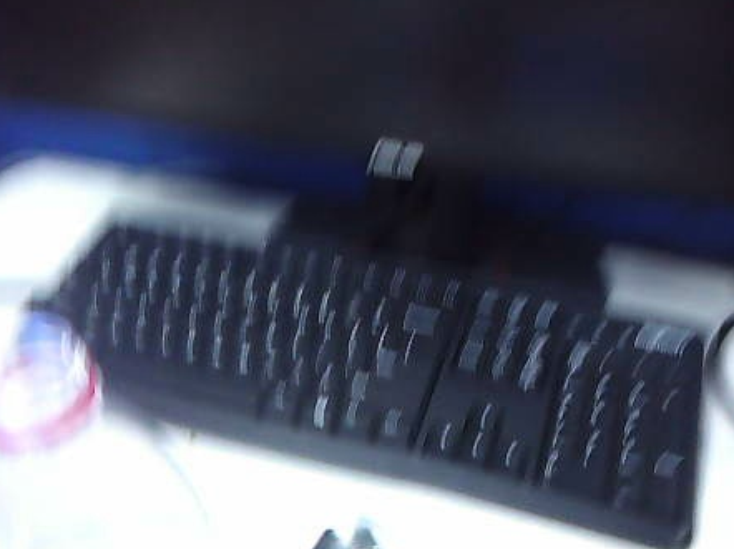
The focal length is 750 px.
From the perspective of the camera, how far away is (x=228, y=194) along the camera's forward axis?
0.669 metres

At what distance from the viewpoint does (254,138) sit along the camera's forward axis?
0.468 meters

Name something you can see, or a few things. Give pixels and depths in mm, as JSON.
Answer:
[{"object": "bottle", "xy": [88, 511], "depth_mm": 226}]

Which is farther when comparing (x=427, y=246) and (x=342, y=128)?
(x=427, y=246)

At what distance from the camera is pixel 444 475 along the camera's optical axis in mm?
421

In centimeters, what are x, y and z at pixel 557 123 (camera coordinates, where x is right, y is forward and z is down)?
(10.0, 38.9, -7.9)

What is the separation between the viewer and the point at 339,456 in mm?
440

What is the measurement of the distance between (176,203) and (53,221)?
0.326 ft

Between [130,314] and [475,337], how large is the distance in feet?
0.754

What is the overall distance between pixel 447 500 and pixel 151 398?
0.623ft

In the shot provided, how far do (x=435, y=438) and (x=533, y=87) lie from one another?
0.662ft

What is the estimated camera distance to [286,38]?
410 millimetres

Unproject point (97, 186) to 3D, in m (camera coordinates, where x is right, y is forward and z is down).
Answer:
(-0.239, 0.688, -0.079)

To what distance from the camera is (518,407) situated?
17.22 inches

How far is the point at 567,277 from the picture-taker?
0.540m

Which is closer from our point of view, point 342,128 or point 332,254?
point 342,128

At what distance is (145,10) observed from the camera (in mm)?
431

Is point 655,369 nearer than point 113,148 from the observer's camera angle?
Yes
